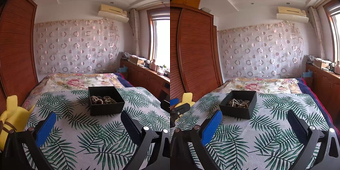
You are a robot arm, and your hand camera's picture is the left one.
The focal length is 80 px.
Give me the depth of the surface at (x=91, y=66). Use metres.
2.163 metres.
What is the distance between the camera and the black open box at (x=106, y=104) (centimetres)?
25.8 centimetres.
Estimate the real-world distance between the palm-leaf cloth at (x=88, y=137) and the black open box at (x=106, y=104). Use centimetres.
12.2 centimetres.
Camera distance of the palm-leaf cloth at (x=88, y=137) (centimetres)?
20.2 centimetres.
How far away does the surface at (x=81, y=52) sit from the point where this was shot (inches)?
78.0 inches.
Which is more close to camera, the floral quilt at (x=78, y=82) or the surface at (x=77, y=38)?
The floral quilt at (x=78, y=82).
